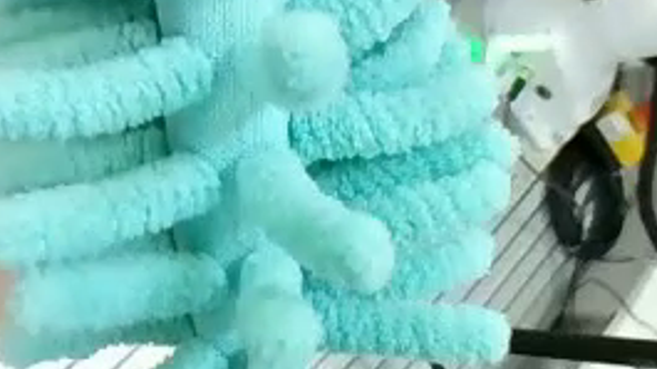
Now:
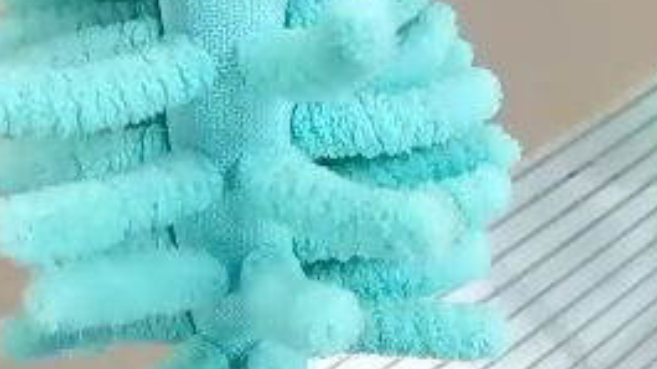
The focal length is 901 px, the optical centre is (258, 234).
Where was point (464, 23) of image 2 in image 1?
out of view
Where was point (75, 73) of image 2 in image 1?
moved
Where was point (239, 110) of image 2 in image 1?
moved
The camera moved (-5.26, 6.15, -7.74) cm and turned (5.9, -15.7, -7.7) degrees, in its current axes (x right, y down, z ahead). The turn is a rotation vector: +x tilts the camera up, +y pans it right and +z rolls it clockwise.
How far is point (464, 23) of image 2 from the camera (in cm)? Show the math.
In image 1: out of view, so can't triangulate
Estimated depth ≈ 71.3 cm
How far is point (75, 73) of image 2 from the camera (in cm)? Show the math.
In image 1: it moved, so can't triangulate
Estimated depth ≈ 10.4 cm
